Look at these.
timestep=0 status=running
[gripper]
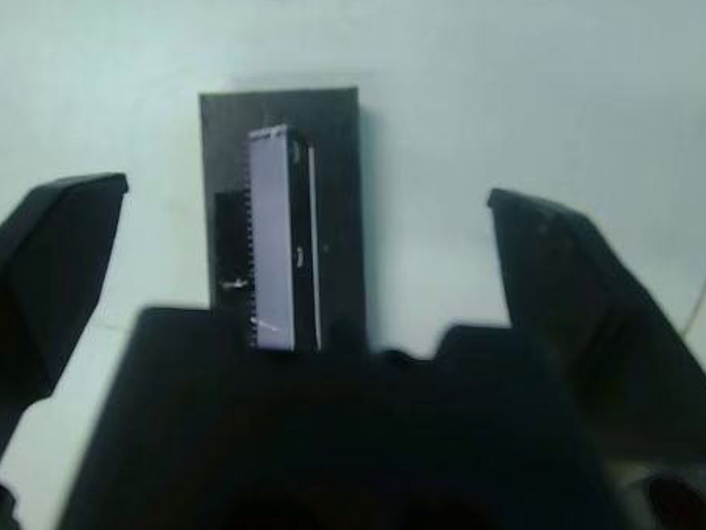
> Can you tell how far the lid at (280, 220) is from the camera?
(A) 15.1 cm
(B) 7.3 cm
(A)
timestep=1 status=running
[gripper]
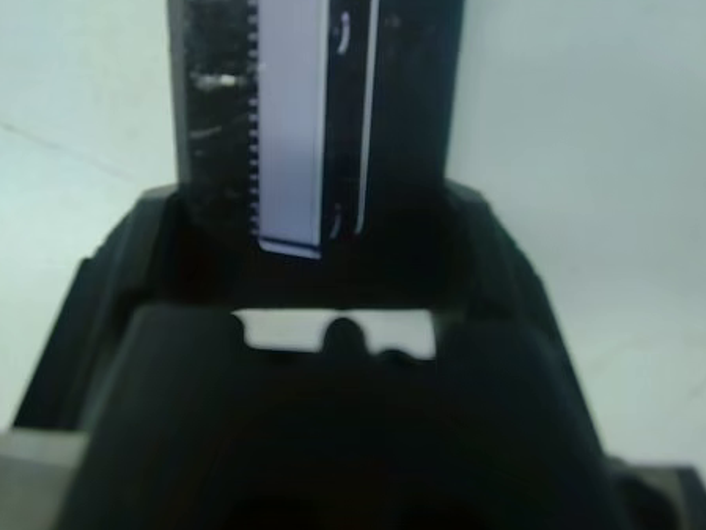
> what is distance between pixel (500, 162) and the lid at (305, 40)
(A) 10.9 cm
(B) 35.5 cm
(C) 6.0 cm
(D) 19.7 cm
(C)
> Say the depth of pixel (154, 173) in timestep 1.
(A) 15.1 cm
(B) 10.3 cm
(B)
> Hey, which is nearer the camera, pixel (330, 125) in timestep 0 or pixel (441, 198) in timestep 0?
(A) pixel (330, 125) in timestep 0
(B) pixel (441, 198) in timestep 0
(A)
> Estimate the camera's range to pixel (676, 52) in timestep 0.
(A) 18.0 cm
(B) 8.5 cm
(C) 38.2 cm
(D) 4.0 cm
(A)
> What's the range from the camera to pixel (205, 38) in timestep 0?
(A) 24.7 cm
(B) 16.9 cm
(B)
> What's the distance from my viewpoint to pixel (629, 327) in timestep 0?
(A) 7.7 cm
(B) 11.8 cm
(A)
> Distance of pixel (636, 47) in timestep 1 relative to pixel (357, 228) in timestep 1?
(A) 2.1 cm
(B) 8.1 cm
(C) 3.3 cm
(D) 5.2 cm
(B)
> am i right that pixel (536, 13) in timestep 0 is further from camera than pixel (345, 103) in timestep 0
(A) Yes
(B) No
(A)
